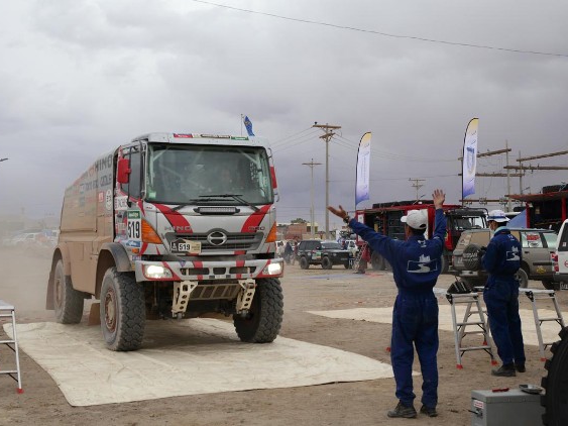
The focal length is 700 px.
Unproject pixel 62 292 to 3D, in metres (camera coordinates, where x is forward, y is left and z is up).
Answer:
(13.59, 4.35, -1.55)

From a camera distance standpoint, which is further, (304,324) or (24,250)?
(24,250)

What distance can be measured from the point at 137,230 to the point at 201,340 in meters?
2.69

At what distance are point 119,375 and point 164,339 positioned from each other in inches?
130

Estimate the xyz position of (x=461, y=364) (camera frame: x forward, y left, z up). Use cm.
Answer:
(912, -231, -198)

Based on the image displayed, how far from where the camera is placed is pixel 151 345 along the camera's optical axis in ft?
35.5

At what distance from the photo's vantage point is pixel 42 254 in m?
45.2

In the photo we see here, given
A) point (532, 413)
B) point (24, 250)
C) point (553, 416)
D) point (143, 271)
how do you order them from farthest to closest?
1. point (24, 250)
2. point (143, 271)
3. point (532, 413)
4. point (553, 416)

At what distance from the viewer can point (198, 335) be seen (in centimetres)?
1215

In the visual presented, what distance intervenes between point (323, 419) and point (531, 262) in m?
15.6

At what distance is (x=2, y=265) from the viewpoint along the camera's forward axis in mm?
34840

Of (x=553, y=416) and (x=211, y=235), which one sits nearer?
(x=553, y=416)

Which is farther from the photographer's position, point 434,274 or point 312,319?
point 312,319

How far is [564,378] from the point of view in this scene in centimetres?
448

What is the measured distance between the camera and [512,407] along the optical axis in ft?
17.6

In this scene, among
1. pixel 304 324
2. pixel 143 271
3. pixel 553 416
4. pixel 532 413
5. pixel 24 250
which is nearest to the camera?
pixel 553 416

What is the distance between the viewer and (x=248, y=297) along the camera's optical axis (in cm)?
1008

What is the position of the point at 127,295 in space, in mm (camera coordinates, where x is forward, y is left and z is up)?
(9806, 2206, -1160)

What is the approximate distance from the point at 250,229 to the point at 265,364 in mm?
2001

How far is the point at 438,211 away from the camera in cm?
698

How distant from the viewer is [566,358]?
451 cm

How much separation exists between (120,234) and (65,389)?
327cm

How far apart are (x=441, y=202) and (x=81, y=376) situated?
4674 millimetres
